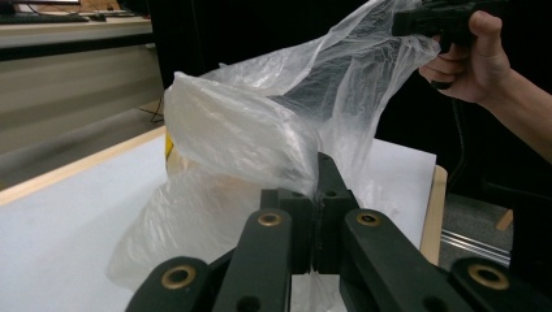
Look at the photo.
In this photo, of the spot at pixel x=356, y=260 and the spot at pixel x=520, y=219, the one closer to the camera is the spot at pixel x=356, y=260.
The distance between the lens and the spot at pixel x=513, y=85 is 346 mm.
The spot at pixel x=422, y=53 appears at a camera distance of 300 mm.
